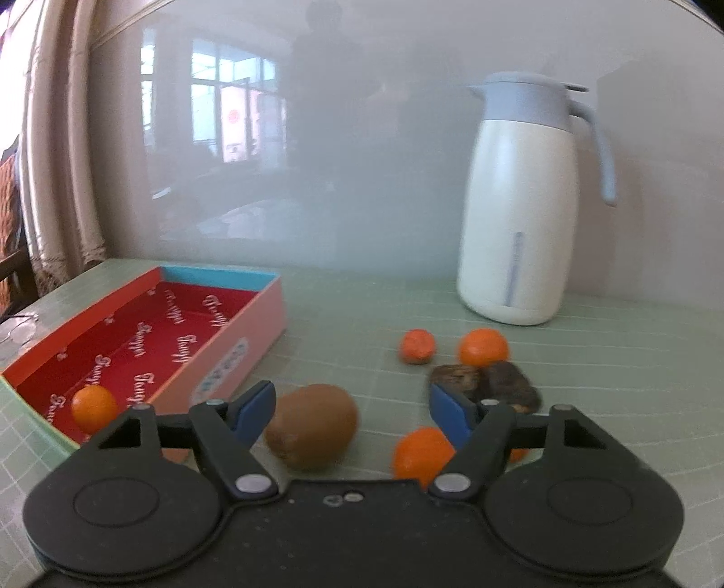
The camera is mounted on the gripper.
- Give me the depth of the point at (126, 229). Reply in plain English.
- The picture puts the point at (126, 229) at a depth of 23.7 inches.
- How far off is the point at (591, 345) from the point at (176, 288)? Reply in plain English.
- As the crow flies, the point at (176, 288) to the point at (591, 345) is 18.3 inches.
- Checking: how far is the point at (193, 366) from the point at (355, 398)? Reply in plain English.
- Between the point at (193, 366) and the point at (355, 398), the distance is 4.7 inches.
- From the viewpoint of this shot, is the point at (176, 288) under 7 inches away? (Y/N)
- N
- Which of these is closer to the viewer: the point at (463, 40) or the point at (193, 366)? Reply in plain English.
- Of the point at (463, 40) and the point at (193, 366), the camera is closer to the point at (193, 366).
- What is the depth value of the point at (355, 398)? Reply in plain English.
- The range from the camera to the point at (355, 398) is 9.8 inches.
